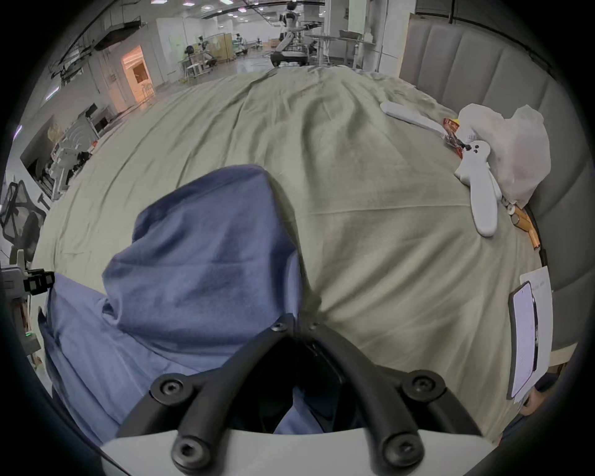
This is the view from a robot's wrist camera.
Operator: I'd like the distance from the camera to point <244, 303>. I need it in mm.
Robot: 115
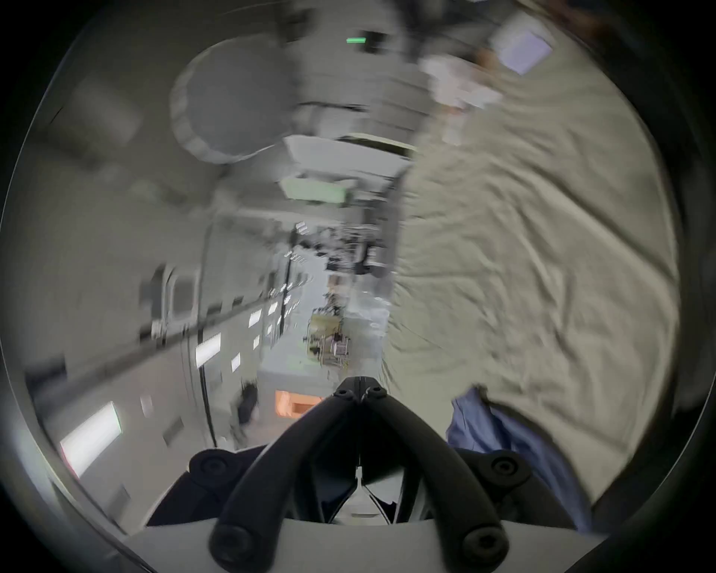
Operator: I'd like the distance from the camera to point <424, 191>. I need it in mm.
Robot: 822
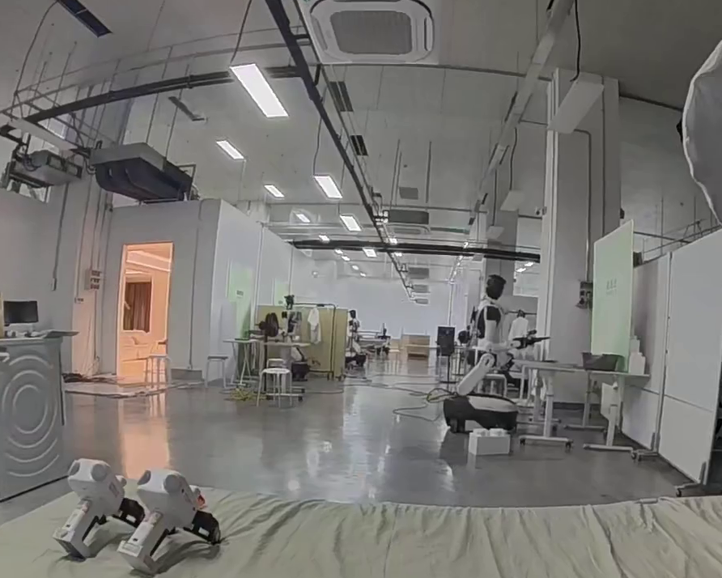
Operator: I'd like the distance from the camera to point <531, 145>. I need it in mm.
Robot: 7156
